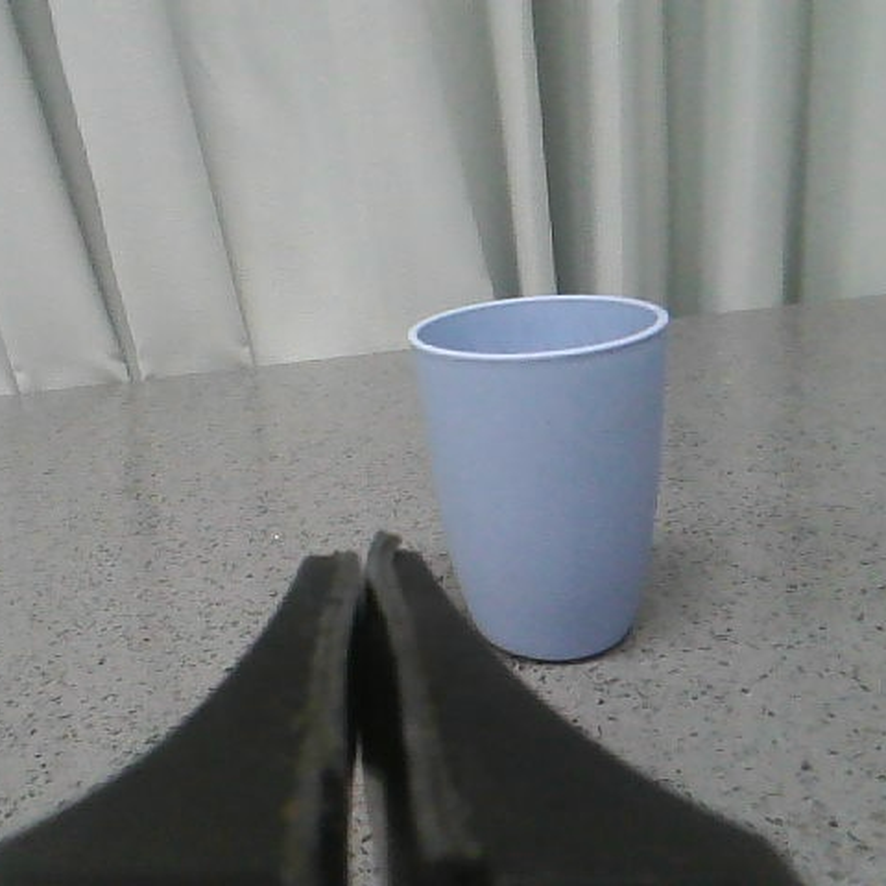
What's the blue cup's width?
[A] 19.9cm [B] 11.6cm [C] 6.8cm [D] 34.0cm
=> [C]
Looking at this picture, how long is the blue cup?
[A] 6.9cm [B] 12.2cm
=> [B]
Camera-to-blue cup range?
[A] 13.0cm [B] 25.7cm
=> [B]
